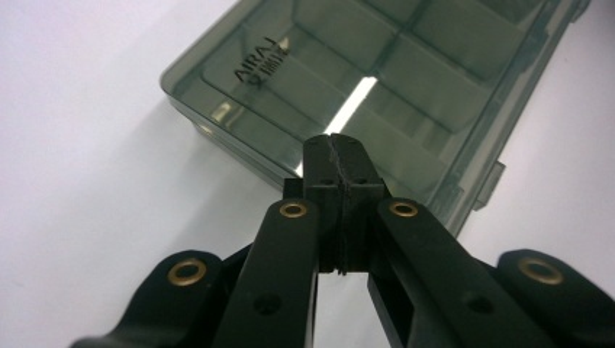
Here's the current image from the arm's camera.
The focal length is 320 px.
Along the optical axis, the surface at (605, 195) is offset behind the surface at (389, 51) by 2.7 cm.
The distance between the lens and the surface at (176, 138) is 17.5 cm.
The surface at (431, 68) has a depth from the camera of 16.6 cm.
The straight-line distance between the surface at (389, 51) and the surface at (431, 68) is 2.5 cm.
In this image, the depth of the surface at (102, 48) is roughly 18.3 cm.
